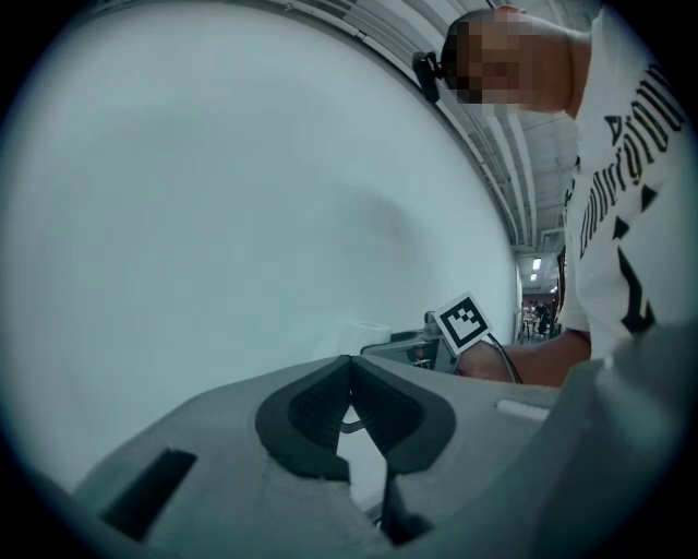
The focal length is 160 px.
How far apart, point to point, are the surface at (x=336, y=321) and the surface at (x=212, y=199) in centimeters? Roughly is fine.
31 cm
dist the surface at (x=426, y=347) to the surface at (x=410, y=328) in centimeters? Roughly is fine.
23 cm
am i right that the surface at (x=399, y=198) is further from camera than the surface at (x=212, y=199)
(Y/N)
Y
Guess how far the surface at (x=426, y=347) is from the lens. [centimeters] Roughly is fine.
23 cm
